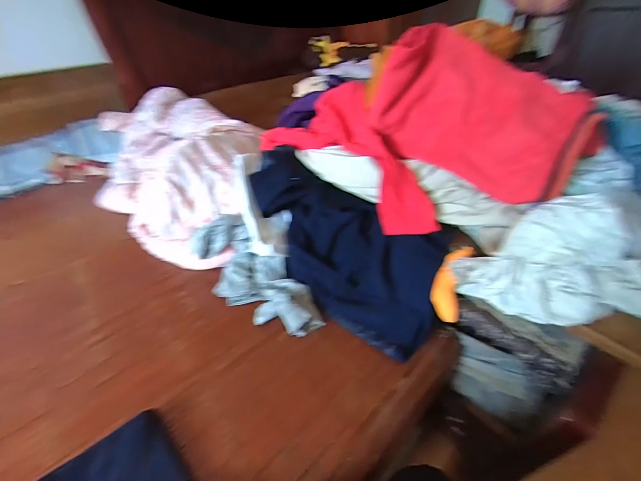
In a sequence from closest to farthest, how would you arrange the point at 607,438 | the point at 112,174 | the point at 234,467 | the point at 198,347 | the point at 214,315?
the point at 234,467
the point at 198,347
the point at 214,315
the point at 607,438
the point at 112,174

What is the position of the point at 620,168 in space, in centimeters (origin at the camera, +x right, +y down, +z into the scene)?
(53.9, -12.9, 53.6)

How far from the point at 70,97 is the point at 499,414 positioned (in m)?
2.24

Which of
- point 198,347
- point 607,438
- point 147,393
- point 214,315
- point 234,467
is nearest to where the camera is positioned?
point 234,467

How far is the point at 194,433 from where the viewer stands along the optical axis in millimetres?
460

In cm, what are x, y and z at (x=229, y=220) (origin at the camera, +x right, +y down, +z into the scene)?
(-21.0, -4.6, 68.4)

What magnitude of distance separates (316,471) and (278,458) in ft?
0.19

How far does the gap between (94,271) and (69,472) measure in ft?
1.60

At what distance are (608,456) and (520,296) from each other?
2.066ft

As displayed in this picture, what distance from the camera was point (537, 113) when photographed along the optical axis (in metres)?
0.52

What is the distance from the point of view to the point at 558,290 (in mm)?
478

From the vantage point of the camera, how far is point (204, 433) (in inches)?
18.14

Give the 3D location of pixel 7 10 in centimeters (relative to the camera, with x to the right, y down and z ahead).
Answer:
(-141.2, -103.4, 134.3)

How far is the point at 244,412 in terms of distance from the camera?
0.49 metres

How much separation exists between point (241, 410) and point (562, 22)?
2536mm

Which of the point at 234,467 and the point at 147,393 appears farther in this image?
the point at 147,393

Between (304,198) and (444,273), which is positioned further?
(304,198)

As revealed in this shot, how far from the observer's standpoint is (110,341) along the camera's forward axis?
0.60 meters

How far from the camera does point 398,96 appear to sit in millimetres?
593

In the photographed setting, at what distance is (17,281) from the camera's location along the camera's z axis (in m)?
0.75

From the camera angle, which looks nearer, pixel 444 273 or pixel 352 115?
pixel 444 273

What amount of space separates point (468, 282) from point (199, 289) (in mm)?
580

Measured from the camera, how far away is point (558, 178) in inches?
19.53
